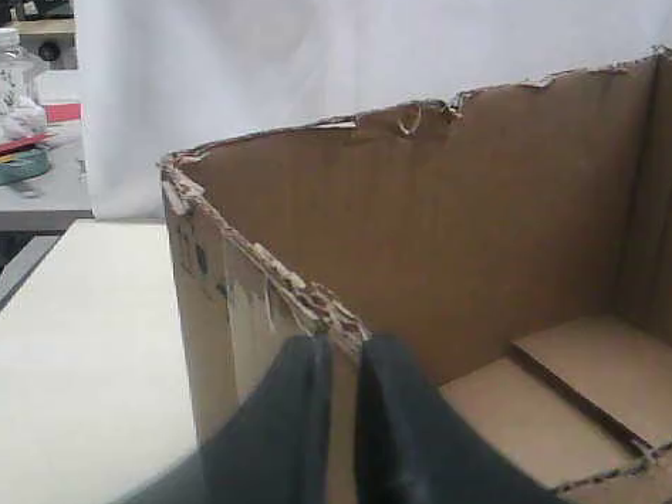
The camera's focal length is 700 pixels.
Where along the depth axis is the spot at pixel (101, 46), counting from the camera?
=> 23.5 inches
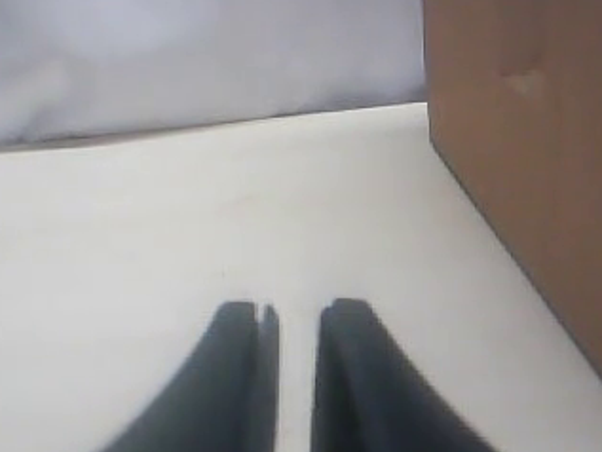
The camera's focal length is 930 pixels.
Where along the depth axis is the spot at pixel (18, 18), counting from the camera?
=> 24.7 inches
